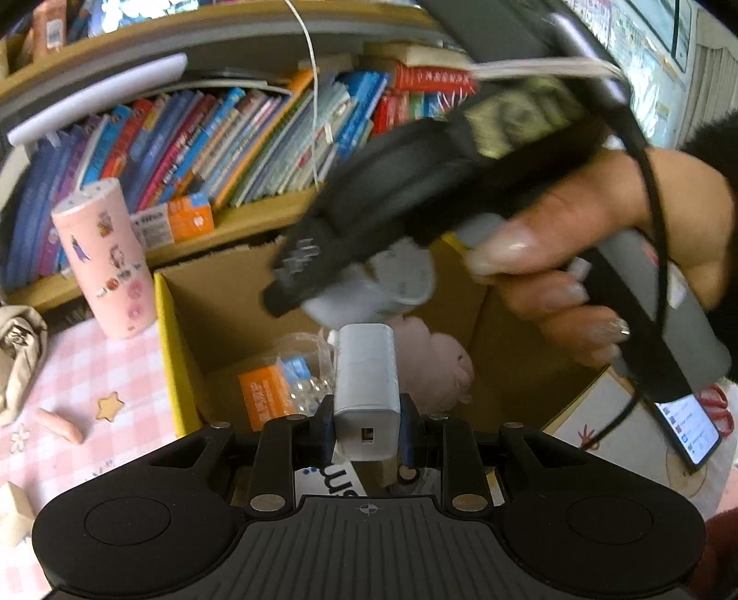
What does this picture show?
A black gripper holds a white charger block over an open cardboard box of assorted items on a cluttered desk, with a shelf of books behind and a hand holding a dark device at the right.
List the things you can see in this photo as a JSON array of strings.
["black gripper", "white charger block", "open cardboard box", "pink plush toy", "orange packet", "books", "wooden shelf", "pink cylinder with stickers", "pink checked cloth", "star-shaped object", "hand", "black and grey handheld device", "phone", "red-handled scissors", "white cable", "curtain"]
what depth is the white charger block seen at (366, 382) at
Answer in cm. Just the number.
12.8
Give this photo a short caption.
Gripper holding a white charger
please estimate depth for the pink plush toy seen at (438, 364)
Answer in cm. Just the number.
24.8
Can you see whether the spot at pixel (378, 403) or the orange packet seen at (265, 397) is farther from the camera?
orange packet seen at (265, 397)
